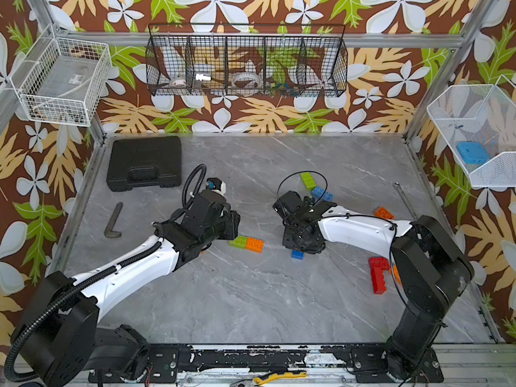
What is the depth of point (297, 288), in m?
0.88
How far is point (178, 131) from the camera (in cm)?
126.5
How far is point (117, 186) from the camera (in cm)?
103.8
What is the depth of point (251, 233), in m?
0.98
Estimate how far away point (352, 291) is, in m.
0.87
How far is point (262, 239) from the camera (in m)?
0.96
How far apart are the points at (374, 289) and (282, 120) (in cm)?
64.7
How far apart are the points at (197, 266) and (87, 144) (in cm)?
63.9
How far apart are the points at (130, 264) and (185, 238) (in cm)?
14.1
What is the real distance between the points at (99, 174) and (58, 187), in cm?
14.9
